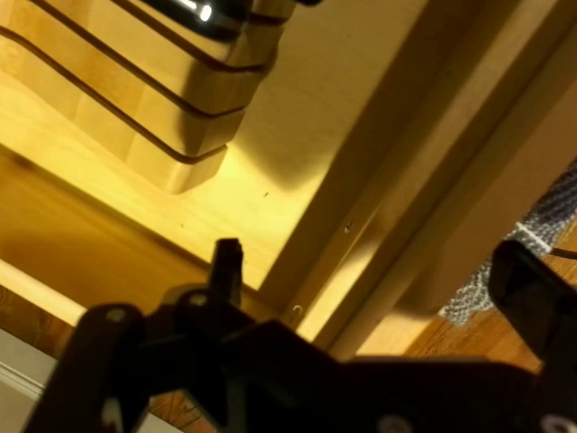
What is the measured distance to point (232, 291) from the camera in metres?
0.129

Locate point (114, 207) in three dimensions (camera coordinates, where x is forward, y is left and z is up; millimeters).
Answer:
(270, 102, 5)

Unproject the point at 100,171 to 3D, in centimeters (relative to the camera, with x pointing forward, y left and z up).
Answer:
(26.2, 10.7, 2.6)

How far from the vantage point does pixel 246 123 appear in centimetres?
22.2

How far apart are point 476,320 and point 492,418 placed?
1.160 meters

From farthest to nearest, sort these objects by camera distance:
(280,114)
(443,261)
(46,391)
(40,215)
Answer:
(40,215) → (280,114) → (443,261) → (46,391)

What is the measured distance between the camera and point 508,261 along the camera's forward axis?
5.89 inches

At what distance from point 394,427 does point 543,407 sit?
0.025 meters

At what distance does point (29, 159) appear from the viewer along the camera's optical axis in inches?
10.70

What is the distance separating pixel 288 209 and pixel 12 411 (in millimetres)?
1460

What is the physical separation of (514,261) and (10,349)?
5.351 feet

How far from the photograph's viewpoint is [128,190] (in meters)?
0.262

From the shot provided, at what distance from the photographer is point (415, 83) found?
18.9 centimetres

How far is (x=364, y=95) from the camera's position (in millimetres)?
198

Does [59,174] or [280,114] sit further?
[59,174]

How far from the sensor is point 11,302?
53.99 inches

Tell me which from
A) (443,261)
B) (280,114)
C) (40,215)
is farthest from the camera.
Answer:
(40,215)

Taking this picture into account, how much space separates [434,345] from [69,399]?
1229 mm

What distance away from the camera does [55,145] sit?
0.263 m

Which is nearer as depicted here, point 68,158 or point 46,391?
point 46,391

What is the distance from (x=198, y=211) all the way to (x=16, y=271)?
0.302 feet

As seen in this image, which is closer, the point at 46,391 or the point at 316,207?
the point at 46,391

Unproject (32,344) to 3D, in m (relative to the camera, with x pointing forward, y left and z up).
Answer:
(1.438, 0.801, -0.401)
